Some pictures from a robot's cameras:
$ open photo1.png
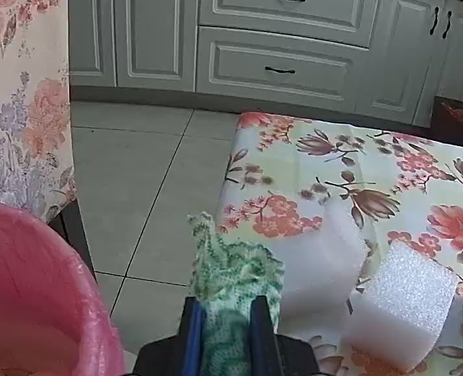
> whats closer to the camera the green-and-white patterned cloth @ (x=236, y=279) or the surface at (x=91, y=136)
green-and-white patterned cloth @ (x=236, y=279)
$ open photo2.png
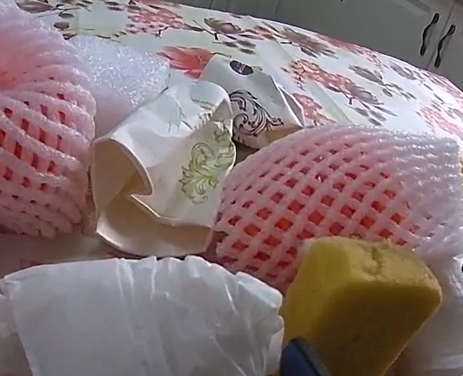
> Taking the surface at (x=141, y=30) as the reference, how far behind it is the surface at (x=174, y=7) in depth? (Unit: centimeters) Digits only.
9.6
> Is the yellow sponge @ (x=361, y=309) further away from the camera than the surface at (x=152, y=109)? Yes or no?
no
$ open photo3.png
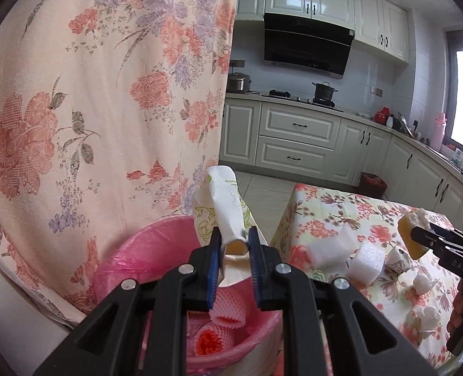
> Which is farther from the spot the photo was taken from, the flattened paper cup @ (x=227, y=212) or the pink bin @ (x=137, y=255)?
pink bin
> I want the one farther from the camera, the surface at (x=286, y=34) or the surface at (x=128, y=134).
surface at (x=286, y=34)
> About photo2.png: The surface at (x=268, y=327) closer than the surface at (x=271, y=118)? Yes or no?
yes
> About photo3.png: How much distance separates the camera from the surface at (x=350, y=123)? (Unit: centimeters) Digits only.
141.5
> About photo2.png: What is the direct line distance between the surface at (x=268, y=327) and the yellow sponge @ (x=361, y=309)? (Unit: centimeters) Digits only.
4.6
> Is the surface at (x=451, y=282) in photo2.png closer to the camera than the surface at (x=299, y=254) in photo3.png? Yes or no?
yes
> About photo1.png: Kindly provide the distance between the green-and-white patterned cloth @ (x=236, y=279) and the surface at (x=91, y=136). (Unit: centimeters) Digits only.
165.0
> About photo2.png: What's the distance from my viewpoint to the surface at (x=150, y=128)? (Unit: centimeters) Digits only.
18.9
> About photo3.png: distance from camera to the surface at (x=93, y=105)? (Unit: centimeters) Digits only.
18.3
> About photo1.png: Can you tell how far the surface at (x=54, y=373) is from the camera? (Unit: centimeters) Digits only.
29.9
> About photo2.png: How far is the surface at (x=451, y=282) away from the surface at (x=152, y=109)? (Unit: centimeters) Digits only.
16.1
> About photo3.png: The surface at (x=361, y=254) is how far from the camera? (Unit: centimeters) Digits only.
27.7
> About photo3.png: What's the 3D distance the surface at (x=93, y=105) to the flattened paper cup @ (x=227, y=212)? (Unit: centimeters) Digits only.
22.4
